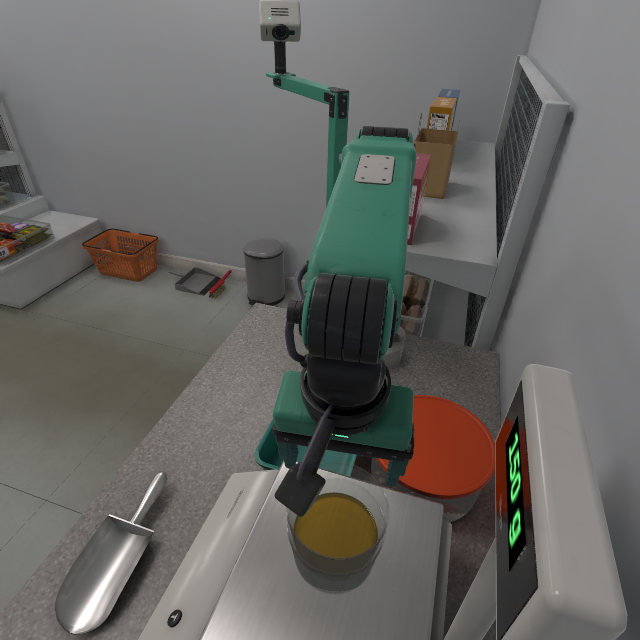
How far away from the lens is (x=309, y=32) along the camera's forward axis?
204.6 centimetres

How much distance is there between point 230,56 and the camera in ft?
7.276

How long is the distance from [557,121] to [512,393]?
1.646ft

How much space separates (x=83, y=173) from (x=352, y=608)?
10.651 ft

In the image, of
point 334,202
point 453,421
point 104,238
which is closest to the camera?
point 334,202

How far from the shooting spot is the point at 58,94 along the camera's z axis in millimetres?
2657

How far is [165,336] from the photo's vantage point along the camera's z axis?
8.143ft

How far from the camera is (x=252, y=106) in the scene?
2.324m

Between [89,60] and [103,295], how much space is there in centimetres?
137.9

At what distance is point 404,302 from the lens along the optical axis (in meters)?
1.368

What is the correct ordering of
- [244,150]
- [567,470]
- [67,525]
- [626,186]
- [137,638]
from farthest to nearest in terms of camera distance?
[244,150]
[67,525]
[137,638]
[626,186]
[567,470]

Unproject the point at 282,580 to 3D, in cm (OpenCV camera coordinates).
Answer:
(-4.3, 29.8, 49.2)

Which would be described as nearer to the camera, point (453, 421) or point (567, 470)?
point (567, 470)

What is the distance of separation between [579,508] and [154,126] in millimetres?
2889

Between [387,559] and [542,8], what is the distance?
6.494 ft

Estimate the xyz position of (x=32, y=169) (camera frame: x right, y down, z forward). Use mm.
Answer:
(-2047, -1071, 3059)

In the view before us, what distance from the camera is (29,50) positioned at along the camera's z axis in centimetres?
255.4

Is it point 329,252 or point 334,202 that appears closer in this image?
point 329,252

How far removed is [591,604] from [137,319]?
2.715 m

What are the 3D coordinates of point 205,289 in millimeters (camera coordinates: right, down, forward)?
(-772, -206, 2896)

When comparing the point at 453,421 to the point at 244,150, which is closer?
the point at 453,421

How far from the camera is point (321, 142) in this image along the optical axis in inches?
91.14

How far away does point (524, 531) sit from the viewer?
247 millimetres
